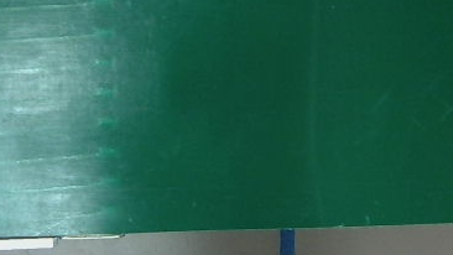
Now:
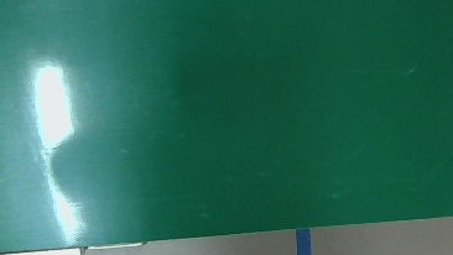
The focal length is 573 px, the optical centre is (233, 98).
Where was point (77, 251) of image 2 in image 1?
[50, 241]
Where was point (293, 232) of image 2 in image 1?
[278, 231]
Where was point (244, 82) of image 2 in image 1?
[238, 72]
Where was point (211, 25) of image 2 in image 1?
[206, 9]
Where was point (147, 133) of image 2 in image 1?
[133, 120]
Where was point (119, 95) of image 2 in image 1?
[104, 79]
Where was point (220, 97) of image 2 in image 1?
[212, 86]
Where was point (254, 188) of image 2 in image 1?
[242, 184]
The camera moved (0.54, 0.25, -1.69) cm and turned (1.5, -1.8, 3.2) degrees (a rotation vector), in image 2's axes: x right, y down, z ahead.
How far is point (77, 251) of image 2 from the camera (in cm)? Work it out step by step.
In image 1: (50, 241)
Lens distortion: small
With the camera's turn undone = (50, 241) rotated by (-1.5, 1.8, -3.2) degrees = (77, 265)
Disparity in y = 265 - 251 = 14 px
Pixels from centre = 265 - 98 = 167 px
Depth = (focal length * move down - pixels from centre * move ahead) / disparity = (573 * 0.25 - 167 * (-1.69)) / 14 = (143.25 - (-282.23)) / 14 = 425.48 / 14 = 30.4 cm
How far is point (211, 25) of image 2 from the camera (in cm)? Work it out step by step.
In image 1: (206, 9)
Lens distortion: small
With the camera's turn undone = (206, 9) rotated by (-1.5, 1.8, -3.2) degrees = (220, 26)
Disparity in x = 220 - 211 = 9 px, too small to triangulate
Estimated depth ~ 29.5 cm
